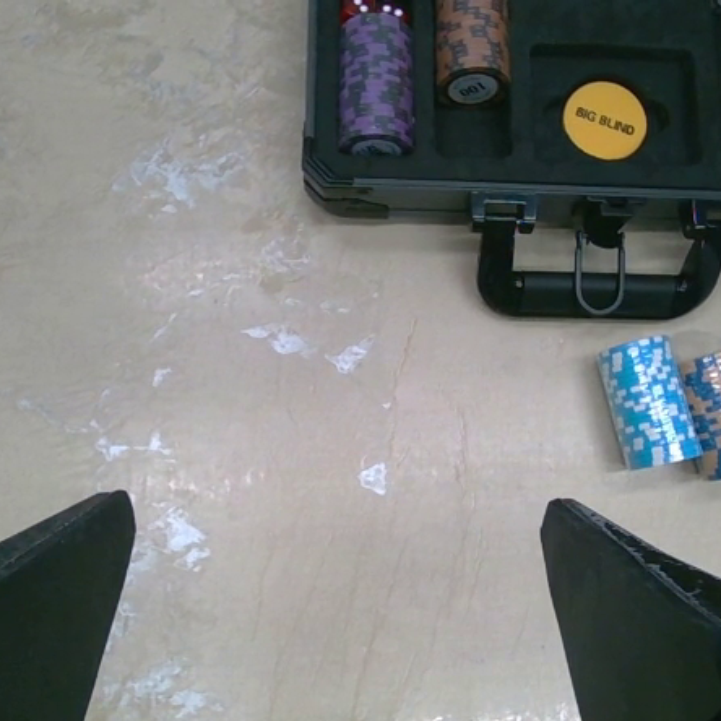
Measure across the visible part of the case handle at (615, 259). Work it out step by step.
Physical size ≈ 5.6 cm
Edge pixels: (615, 216), (615, 319)
Size in pixels = 319 − 216 = 103 px
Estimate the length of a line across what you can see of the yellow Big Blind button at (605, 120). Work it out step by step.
Physical size ≈ 4.8 cm
Edge pixels: (564, 120), (647, 120)
Size in pixels = 647 − 564 = 83 px
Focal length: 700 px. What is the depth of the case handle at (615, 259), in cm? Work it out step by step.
Depth = focal length × physical size ÷ size in pixels = 700 × 5.6 ÷ 103 = 38.1 cm
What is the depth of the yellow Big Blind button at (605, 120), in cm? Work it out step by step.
Depth = focal length × physical size ÷ size in pixels = 700 × 4.8 ÷ 83 = 40.5 cm
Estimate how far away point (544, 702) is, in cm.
38.5
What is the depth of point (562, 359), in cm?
41.1
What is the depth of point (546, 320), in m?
0.413
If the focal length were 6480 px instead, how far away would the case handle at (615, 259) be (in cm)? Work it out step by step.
Depth = focal length × physical size ÷ size in pixels = 6480 × 5.6 ÷ 103 = 352.3 cm
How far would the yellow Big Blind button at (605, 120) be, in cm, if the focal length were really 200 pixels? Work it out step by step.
Depth = focal length × physical size ÷ size in pixels = 200 × 4.8 ÷ 83 = 11.6 cm
